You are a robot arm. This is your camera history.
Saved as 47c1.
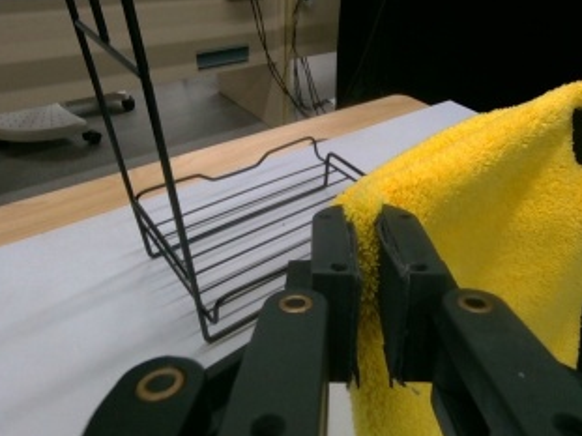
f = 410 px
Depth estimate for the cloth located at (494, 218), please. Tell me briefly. Approximately 14.4 centimetres.
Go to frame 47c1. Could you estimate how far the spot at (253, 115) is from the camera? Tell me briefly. The camera is 198.9 centimetres from the spot at (253, 115).
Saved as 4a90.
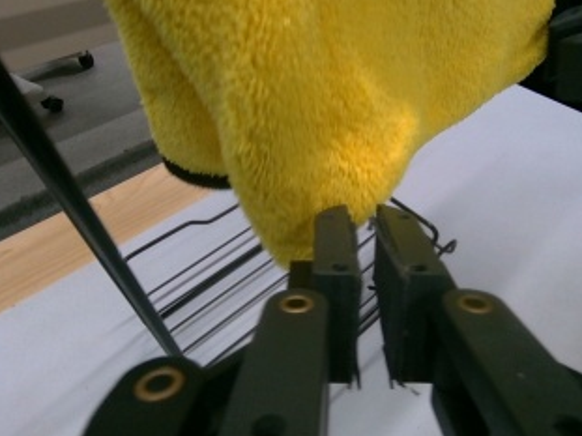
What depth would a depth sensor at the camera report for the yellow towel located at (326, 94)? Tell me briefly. Estimated at 9.6 centimetres.
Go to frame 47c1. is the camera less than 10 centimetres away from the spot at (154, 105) no
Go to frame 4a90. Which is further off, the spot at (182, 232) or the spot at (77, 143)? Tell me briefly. The spot at (77, 143) is further away.
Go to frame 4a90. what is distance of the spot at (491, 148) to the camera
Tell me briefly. Estimated at 44.0 centimetres.
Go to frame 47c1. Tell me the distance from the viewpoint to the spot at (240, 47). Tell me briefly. About 152.8 centimetres from the camera.
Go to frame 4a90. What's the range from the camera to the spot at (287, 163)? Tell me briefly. Estimated at 9.8 centimetres.
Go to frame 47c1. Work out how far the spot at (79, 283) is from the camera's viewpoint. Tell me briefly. 33.7 centimetres from the camera.
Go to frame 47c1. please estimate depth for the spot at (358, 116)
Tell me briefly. The spot at (358, 116) sits about 63.5 centimetres away.
